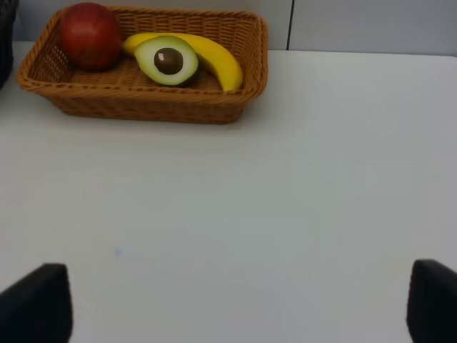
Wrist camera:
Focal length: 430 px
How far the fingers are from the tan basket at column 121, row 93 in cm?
Around 40.6 cm.
